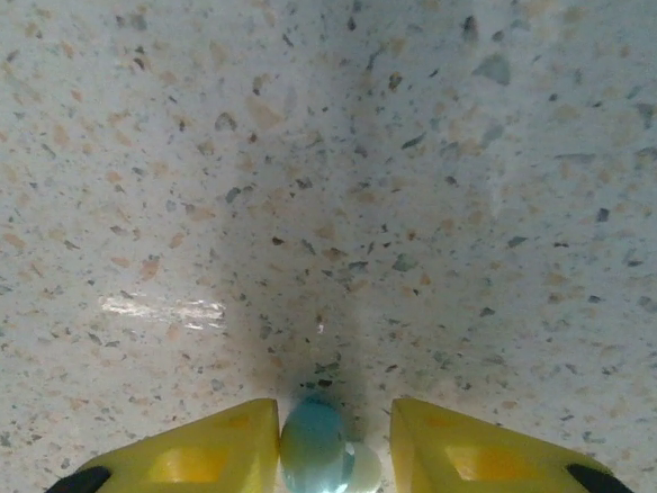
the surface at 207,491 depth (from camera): 6 cm
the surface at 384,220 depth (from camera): 8 cm
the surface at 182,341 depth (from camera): 9 cm
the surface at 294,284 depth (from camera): 9 cm
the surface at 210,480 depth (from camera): 7 cm
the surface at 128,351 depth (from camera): 10 cm
